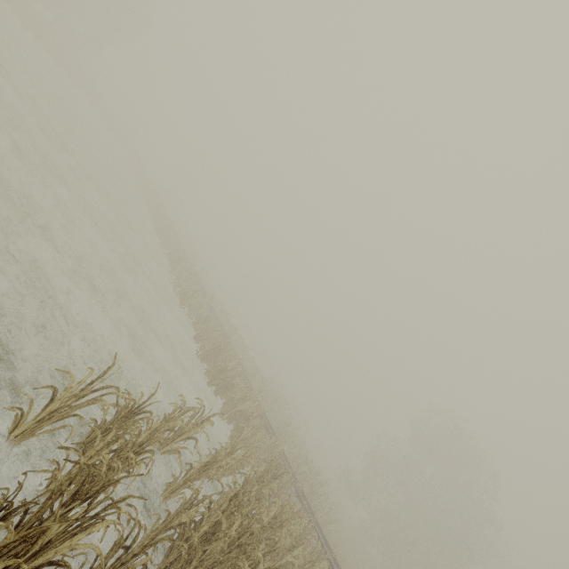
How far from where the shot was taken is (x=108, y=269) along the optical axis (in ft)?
38.6

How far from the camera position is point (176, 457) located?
7.78 meters

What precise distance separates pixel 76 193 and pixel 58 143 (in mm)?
4739

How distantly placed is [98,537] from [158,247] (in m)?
22.9

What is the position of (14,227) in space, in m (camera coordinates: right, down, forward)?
(-7.14, -1.52, 7.52)

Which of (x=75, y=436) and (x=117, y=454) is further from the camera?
(x=75, y=436)

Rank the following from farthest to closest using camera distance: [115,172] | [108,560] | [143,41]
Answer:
[143,41], [115,172], [108,560]

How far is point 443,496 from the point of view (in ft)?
106

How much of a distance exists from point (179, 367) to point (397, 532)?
31.8 m

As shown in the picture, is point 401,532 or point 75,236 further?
point 401,532

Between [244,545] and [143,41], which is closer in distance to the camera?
[244,545]

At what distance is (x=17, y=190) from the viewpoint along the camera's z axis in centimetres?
887

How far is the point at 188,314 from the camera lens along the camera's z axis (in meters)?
18.6

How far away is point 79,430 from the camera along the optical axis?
17.3ft

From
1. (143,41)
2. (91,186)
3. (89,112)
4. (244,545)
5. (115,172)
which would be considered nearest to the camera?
(244,545)

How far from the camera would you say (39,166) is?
38.2 feet

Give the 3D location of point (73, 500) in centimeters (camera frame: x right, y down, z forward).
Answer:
(-219, 223, 295)

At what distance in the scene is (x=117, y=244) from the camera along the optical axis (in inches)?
605

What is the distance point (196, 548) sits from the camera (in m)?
4.26
